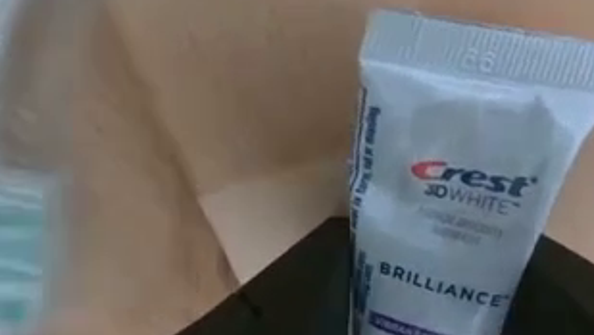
For pixel <550, 289> versus pixel <187, 212>, the deeper object is pixel <187, 212>.
The Euclidean distance from pixel <404, 43> to the small white Crest toothpaste tube @ <468, 228> measures 3cm.
From the viewpoint of this photo, pixel <250, 160> is 11cm away.
In this image, the depth of the small white Crest toothpaste tube @ <468, 228> is roughly 9cm.
The estimated depth of pixel <404, 43> from the camera is 8cm.
Of pixel <218, 195> and pixel <441, 151>, the camera is closer to pixel <441, 151>.
